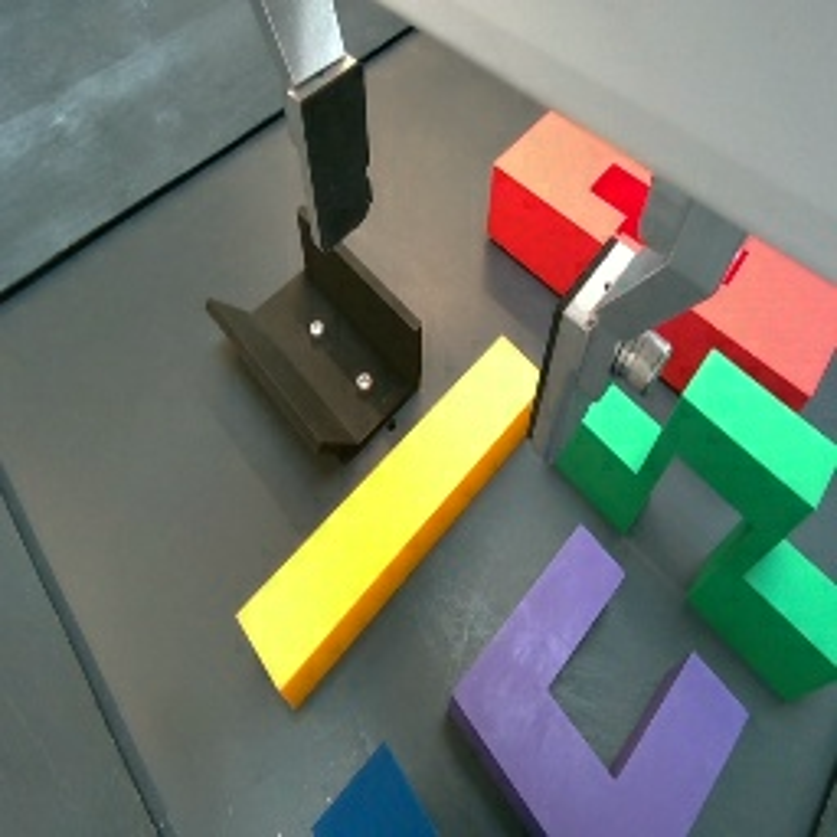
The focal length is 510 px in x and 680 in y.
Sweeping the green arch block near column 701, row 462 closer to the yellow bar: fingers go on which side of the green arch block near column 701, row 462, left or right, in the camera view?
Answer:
Right
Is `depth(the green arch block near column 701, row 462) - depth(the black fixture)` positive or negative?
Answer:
Negative
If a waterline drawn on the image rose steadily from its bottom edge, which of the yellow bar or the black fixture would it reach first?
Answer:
The yellow bar
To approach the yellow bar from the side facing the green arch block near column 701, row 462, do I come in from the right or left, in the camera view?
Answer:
Right
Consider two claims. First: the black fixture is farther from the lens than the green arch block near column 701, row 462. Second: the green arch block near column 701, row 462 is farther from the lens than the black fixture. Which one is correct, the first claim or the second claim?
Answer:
The first claim
